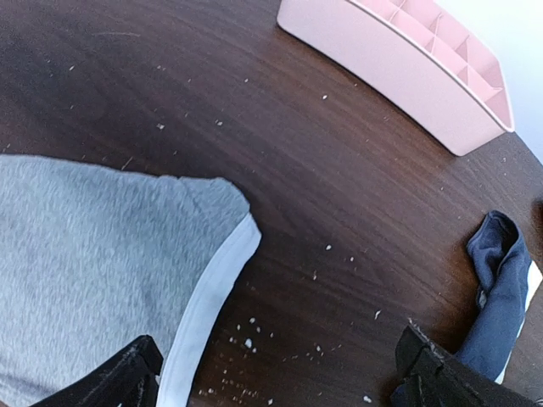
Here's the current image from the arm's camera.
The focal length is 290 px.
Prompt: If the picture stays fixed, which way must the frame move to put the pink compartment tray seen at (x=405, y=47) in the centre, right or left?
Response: Right

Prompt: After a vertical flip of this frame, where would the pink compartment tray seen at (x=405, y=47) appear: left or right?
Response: Right

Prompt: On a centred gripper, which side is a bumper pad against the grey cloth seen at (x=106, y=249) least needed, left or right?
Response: Right

